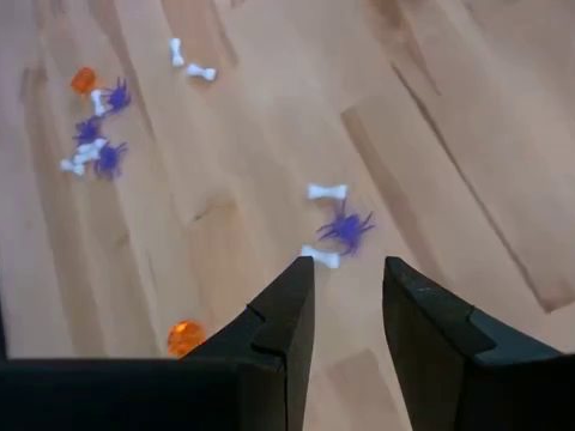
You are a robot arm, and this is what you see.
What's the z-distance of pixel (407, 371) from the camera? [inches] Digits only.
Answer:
3.3
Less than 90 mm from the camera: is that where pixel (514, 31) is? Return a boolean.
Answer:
false
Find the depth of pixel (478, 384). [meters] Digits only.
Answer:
0.055
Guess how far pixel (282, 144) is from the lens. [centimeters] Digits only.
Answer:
26.0
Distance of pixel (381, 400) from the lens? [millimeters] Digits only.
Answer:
203
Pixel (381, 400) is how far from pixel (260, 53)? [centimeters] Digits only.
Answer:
23.9
